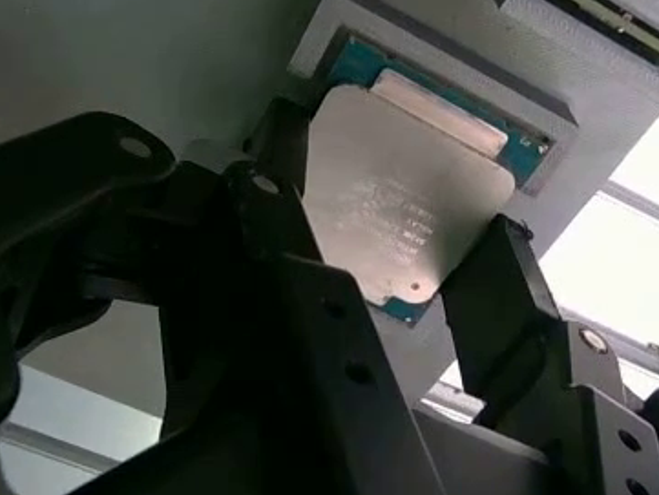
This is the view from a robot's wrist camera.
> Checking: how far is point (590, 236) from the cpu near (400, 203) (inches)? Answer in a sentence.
The estimated distance from the cpu near (400, 203) to point (590, 236) is 2 inches.
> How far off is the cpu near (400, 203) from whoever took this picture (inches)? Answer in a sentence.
The cpu near (400, 203) has a depth from the camera of 6 inches.
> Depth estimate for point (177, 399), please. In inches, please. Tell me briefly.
Point (177, 399) lies at roughly 4 inches from the camera.
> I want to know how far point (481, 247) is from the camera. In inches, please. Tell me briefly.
The depth of point (481, 247) is 6 inches.
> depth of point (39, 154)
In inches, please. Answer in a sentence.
In this image, the depth of point (39, 154) is roughly 4 inches.
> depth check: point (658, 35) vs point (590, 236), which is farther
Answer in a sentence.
When point (658, 35) and point (590, 236) are compared by camera distance, the farther is point (590, 236).
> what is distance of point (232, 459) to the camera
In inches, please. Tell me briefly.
The camera depth at point (232, 459) is 3 inches.
